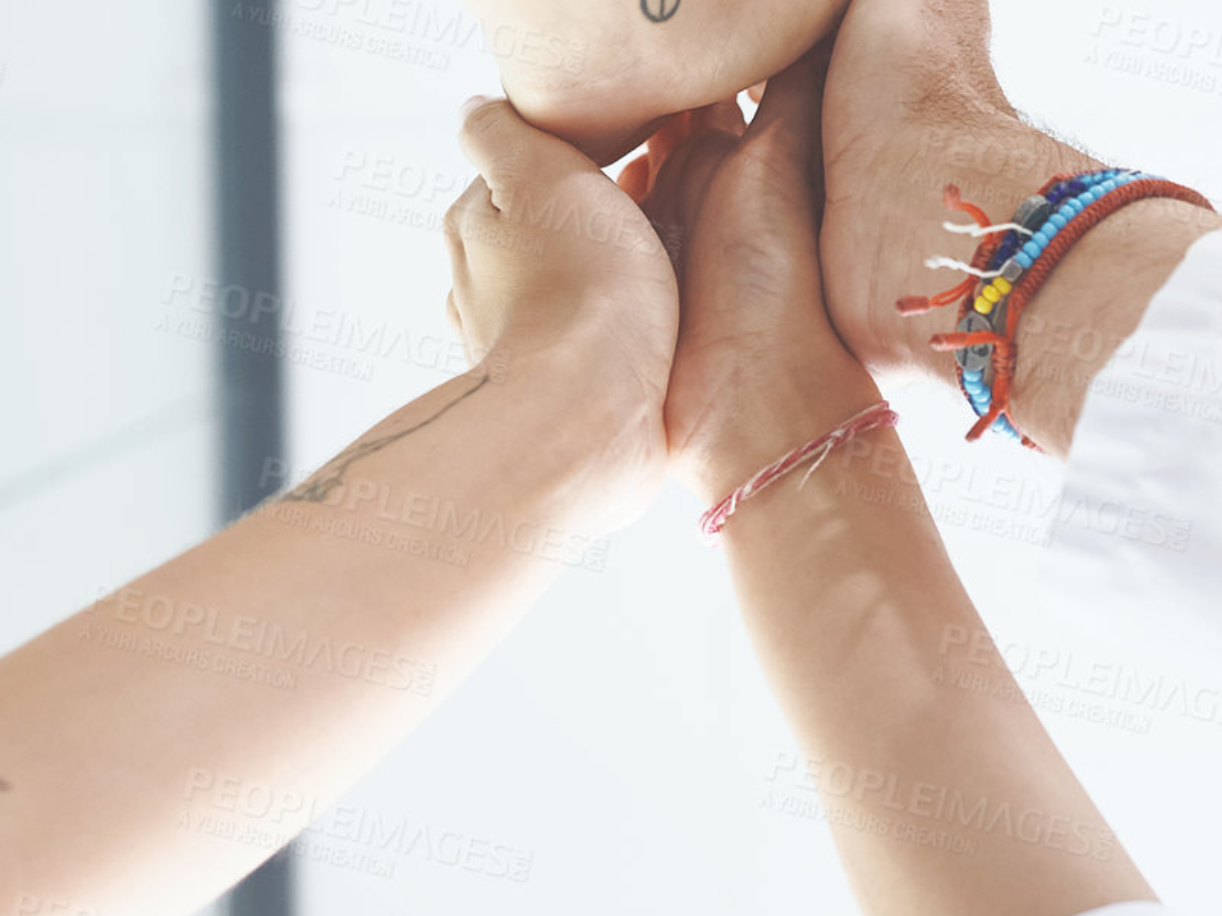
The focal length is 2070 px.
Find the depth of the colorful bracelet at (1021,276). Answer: The camera is 46.8 cm from the colorful bracelet at (1021,276).
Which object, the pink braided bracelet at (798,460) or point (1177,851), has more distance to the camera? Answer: That's point (1177,851).
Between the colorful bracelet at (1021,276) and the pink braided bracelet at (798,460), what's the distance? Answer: Roughly 7.8 cm.
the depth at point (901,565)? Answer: Around 49.1 cm.
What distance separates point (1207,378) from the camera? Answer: 40.7 cm.
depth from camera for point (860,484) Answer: That's 50.9 cm.
